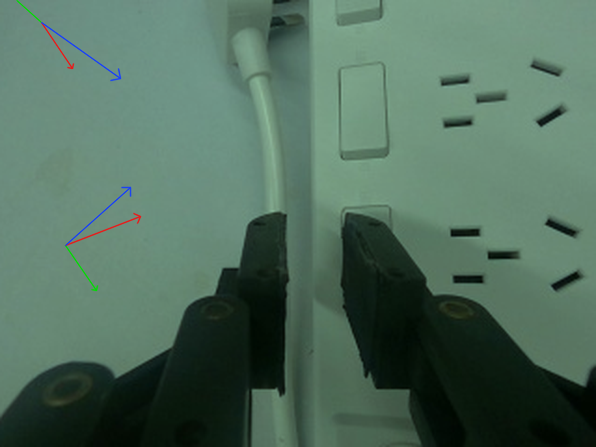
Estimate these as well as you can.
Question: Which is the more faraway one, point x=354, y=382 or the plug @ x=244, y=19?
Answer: plug @ x=244, y=19

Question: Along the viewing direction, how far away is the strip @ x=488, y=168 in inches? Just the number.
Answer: 4.5

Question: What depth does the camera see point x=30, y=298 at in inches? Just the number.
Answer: 6.8

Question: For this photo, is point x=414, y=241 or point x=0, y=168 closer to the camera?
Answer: point x=414, y=241

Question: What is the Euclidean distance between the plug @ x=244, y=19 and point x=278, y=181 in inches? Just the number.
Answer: 2.2

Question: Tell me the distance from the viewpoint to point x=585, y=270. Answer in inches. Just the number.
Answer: 4.1

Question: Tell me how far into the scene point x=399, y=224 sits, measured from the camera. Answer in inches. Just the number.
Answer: 4.6

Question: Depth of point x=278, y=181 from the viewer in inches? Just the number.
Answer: 5.2

